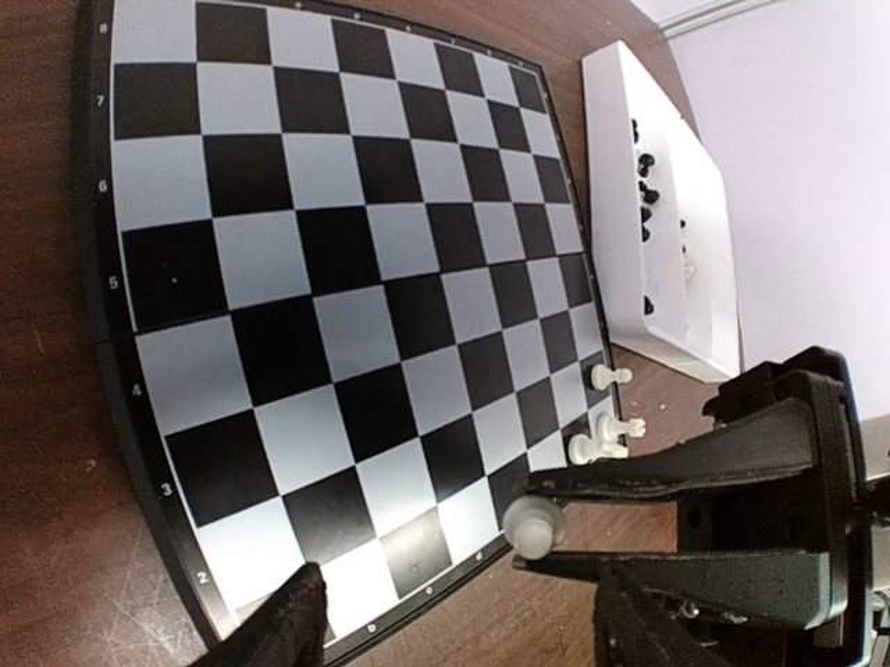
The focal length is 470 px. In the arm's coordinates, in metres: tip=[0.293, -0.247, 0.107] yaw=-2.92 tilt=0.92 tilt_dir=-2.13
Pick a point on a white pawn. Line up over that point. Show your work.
White pawn: pixel (604, 375)
Where the gripper would land: (307, 525)
Gap right in the image ~ 0.188 m
Gap up in the image ~ 0.068 m
Image right, in the arm's axes = (cos(yaw), sin(yaw)) = (cos(-2.92), sin(-2.92)) = (-0.976, -0.220)
Image up, in the arm's axes = (-sin(yaw), cos(yaw)) = (0.220, -0.976)
Move = gap right * image right + gap up * image up = 0.188 * (-0.976, -0.220) + 0.068 * (0.220, -0.976) = (-0.169, -0.108) m
Target = tip + move = (0.293, -0.247) + (-0.169, -0.108) = (0.124, -0.355) m
Length of the move = sqrt((-0.169)**2 + (-0.108)**2) = 0.201 m
Lined up already (within 0.02 m)? 0.201 >= 0.02, so no
